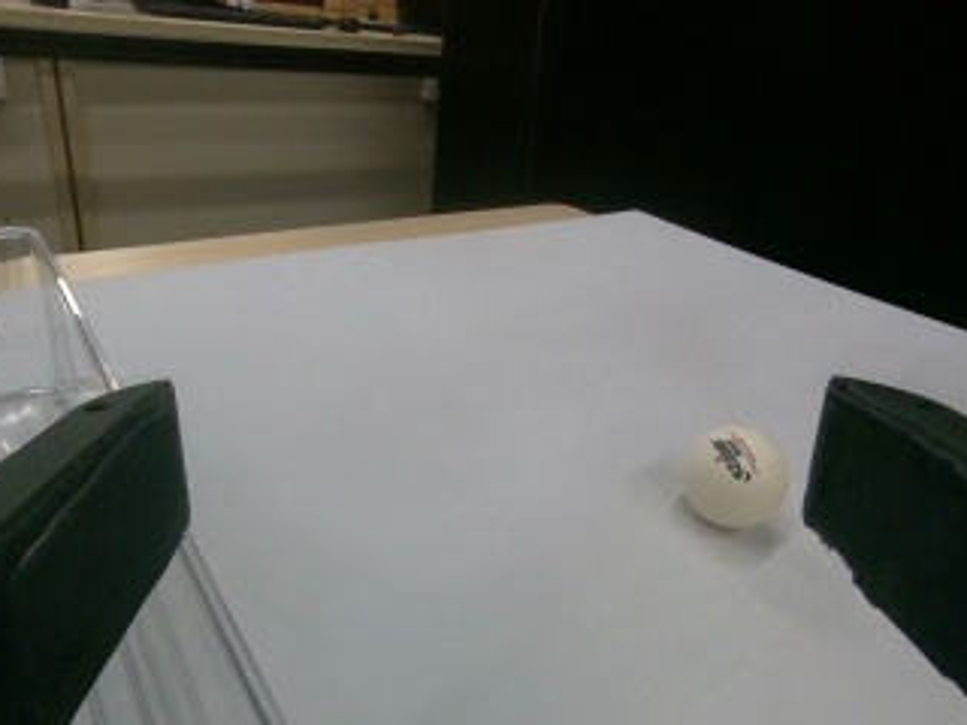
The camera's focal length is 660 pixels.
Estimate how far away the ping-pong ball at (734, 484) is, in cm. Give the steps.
Real size ~ 3.7 cm
Edge pixels: (734, 427), (734, 527)
Apparent size = 527 - 427 = 100 px
Distance = focal length * real size / apparent size = 660 * 3.7 / 100 = 24.4 cm
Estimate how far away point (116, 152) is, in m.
1.37
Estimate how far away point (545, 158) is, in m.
1.42
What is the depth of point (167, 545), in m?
0.08
